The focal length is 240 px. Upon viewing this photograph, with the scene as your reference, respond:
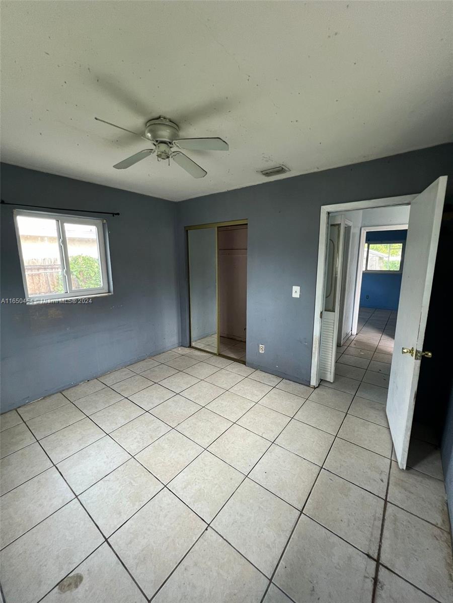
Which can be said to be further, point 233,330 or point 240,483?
point 233,330

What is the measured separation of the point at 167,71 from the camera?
1.14 meters

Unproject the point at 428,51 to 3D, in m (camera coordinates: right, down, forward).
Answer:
(0.89, -1.10, 1.04)

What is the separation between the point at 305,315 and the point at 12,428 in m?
3.16

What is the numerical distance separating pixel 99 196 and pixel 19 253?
112cm

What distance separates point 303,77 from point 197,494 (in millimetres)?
2538

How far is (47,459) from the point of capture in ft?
6.13

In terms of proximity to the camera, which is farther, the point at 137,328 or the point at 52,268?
the point at 137,328

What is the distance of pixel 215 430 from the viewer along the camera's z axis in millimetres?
2162

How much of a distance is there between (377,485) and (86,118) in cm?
315

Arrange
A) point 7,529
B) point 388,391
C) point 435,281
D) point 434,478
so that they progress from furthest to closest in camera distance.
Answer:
1. point 388,391
2. point 435,281
3. point 434,478
4. point 7,529

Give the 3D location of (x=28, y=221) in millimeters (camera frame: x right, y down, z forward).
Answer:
(-2101, -848, 2502)

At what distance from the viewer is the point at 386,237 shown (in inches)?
273

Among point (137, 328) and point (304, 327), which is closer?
point (304, 327)

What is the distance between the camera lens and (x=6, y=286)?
234 cm

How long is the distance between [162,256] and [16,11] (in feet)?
9.69

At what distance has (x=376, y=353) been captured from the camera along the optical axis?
12.7 ft

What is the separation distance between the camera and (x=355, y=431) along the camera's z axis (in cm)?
214

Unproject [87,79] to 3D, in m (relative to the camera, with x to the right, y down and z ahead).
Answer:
(-0.70, -1.13, 1.19)

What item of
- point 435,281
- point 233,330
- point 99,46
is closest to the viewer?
point 99,46

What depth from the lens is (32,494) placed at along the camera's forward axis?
5.20 ft

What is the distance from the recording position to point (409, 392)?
167 centimetres

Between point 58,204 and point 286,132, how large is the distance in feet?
8.16
